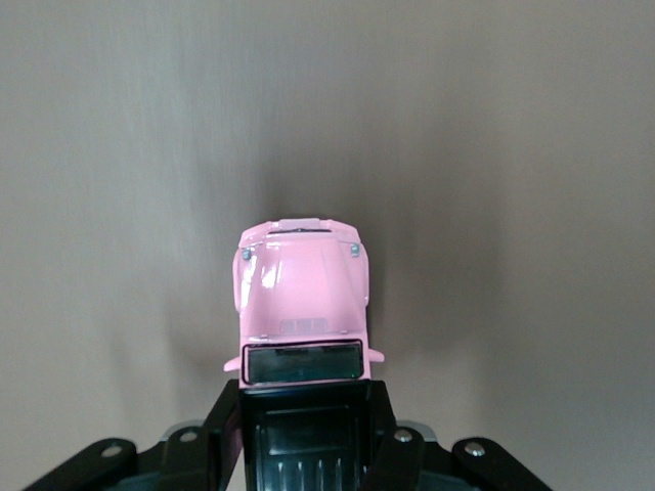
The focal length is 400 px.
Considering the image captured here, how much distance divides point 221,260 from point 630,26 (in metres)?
0.202

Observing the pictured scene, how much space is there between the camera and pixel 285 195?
0.164 meters

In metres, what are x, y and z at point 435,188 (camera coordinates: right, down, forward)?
(0.045, -0.026, 0.171)

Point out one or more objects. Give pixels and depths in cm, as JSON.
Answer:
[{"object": "pink hood", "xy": [301, 291], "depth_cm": 14.7}]

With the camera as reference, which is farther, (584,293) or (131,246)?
(584,293)

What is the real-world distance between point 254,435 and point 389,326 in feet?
0.245

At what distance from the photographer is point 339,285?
0.486 feet

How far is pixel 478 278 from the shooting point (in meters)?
0.179

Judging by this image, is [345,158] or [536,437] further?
[536,437]

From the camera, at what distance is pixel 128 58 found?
0.492ft

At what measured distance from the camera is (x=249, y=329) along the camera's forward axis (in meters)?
0.143

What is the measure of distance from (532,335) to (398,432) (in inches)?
4.10

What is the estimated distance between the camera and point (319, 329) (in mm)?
146

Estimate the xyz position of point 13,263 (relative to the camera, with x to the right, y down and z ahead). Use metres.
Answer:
(-0.126, 0.005, 0.156)

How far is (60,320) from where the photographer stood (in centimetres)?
16.1

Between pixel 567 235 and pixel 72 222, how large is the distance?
213 millimetres

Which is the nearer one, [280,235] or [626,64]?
[280,235]

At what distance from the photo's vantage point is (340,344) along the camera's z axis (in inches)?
5.61
